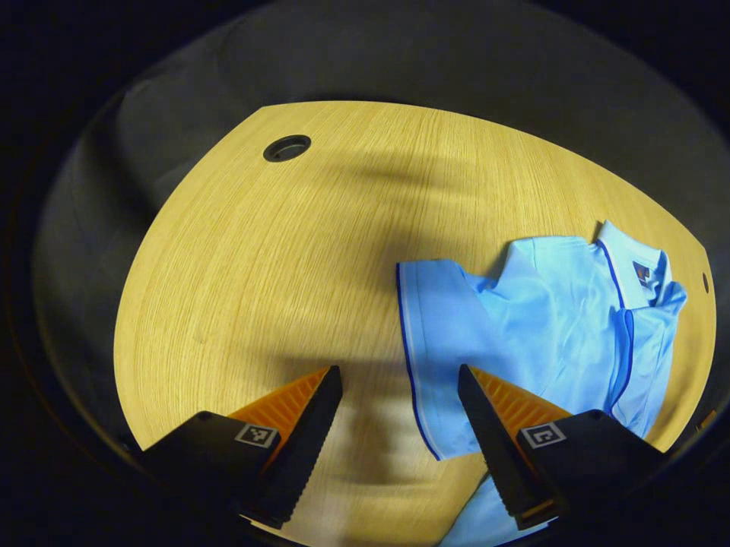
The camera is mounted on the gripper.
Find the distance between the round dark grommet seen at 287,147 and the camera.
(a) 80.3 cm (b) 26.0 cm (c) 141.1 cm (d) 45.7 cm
b
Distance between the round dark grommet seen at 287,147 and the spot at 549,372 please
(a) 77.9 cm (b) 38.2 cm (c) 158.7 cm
b
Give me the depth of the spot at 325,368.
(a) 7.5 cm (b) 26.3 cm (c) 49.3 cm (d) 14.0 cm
d
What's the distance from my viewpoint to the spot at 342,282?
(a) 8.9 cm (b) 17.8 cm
b
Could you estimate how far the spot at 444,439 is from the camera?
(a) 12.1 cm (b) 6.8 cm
a
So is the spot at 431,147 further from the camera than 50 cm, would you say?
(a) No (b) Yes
a
